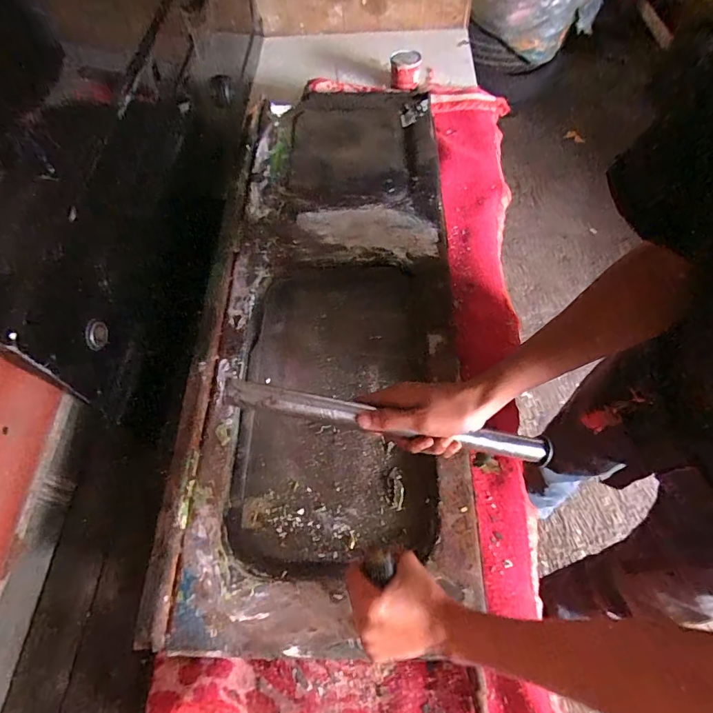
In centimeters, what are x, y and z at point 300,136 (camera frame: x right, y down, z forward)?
(-11.2, -43.8, 87.2)

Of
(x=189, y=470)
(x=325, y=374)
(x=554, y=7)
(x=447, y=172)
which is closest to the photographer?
(x=189, y=470)

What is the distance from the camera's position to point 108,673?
1.781 feet

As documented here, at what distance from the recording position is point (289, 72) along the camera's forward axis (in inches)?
43.13

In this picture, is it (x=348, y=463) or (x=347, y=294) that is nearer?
(x=348, y=463)

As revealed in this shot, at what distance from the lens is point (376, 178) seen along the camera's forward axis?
0.812 meters

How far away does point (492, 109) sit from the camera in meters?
0.992

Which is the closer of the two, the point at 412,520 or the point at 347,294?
the point at 412,520

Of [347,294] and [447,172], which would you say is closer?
[347,294]

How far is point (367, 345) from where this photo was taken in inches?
26.06

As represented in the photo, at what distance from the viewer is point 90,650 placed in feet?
1.812

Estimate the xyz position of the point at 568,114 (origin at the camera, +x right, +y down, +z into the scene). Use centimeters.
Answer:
(91.9, -105.0, 189.9)

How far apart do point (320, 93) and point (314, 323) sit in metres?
0.578

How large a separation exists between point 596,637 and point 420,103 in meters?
0.913

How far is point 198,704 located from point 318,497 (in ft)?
0.814

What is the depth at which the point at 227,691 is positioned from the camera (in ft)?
1.613

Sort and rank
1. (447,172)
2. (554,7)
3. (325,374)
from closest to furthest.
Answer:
(325,374)
(447,172)
(554,7)

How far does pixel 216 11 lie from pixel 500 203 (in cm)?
77.6

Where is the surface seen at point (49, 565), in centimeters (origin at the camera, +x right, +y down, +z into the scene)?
(-41.2, 28.1, 58.9)

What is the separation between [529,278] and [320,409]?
4.544 ft

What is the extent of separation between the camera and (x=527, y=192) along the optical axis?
5.883 feet

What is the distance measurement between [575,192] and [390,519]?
69.39 inches

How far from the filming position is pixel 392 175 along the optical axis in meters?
0.810
